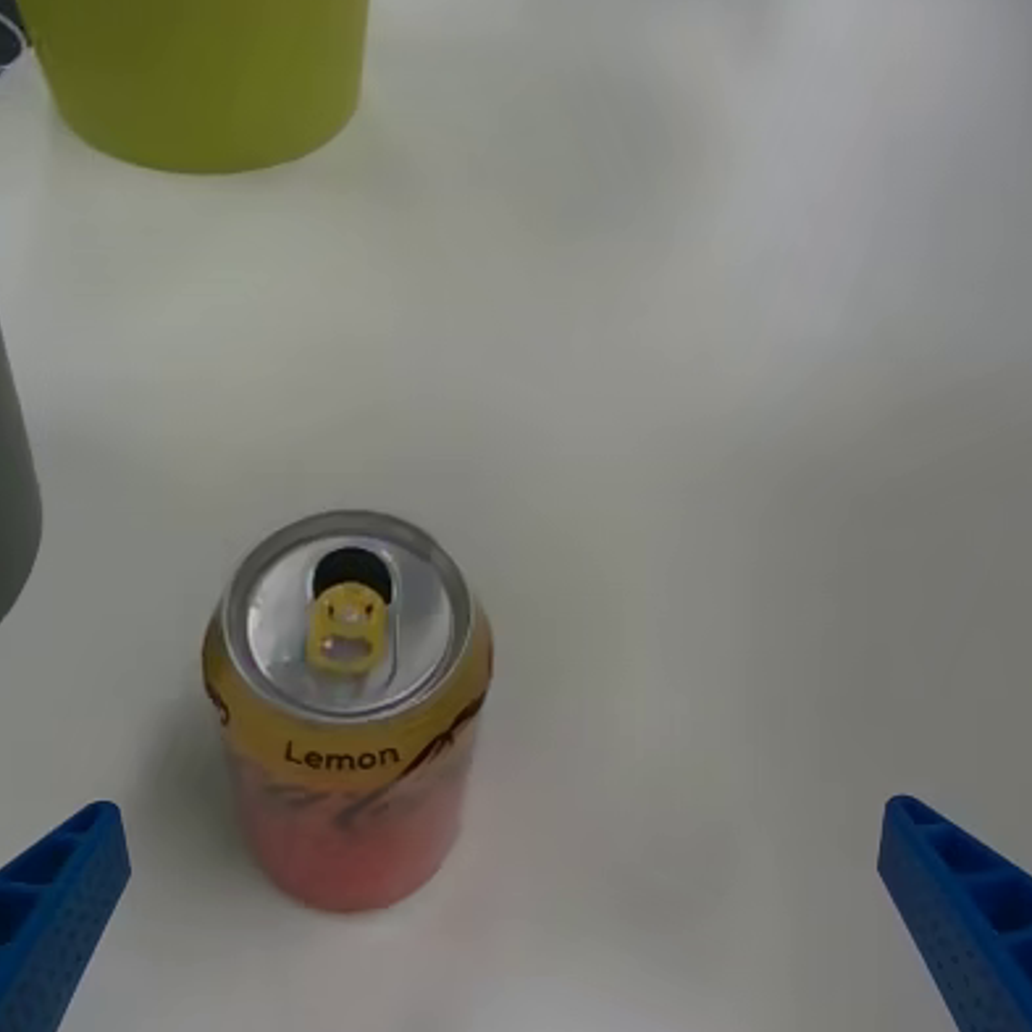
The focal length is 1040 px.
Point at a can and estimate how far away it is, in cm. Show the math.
Position in the image: (345, 691)
Endpoints: (227, 742), (489, 675)
Span in the image = √((489 - 227)² + (742 - 675)²) = 270 px
Actual span ≈ 5.9 cm
Distance from the camera = focal length × actual span / span in the image = 1040 × 5.9 / 270 = 22.7 cm
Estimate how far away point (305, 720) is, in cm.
21.4
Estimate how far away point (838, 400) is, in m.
0.463
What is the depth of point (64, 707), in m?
0.337
